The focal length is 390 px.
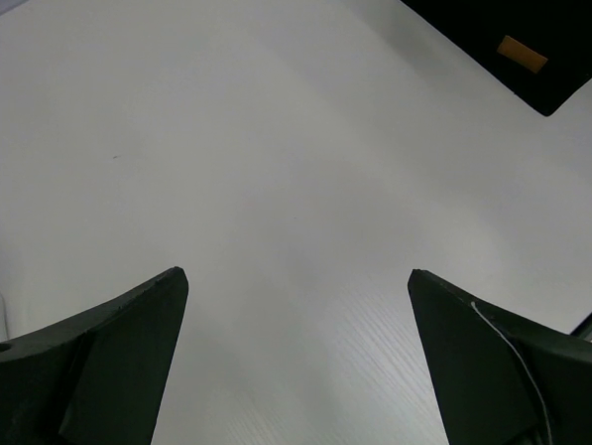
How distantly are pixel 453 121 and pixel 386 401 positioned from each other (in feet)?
0.966

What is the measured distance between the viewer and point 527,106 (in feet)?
1.376

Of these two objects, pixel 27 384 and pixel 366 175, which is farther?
pixel 366 175

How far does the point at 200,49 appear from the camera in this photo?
46.8 cm

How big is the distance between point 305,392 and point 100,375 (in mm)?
277

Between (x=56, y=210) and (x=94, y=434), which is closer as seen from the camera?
(x=94, y=434)

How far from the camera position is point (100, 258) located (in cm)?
38.5

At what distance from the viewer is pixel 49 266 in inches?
15.14

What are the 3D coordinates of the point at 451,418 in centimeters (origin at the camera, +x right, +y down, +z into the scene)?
(4.5, 5.7, 10.9)

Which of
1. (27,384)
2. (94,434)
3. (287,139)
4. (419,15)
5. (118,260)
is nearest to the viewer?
(27,384)

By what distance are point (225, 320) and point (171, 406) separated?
0.086 m

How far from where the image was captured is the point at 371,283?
0.363m

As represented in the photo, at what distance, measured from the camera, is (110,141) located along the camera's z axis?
0.430m

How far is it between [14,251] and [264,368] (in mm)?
279

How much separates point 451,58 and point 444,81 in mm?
36

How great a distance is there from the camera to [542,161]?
397 millimetres

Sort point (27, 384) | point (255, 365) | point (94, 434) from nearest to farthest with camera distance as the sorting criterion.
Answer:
1. point (27, 384)
2. point (94, 434)
3. point (255, 365)

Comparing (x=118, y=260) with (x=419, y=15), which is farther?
(x=419, y=15)

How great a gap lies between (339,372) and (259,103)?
11.60 inches

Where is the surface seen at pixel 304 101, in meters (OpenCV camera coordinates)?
(0.010, -0.135, 0.435)

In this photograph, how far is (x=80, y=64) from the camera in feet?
1.538

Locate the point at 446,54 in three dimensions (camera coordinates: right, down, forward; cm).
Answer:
(17.6, -19.6, 44.8)

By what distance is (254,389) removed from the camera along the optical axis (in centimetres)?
33.7
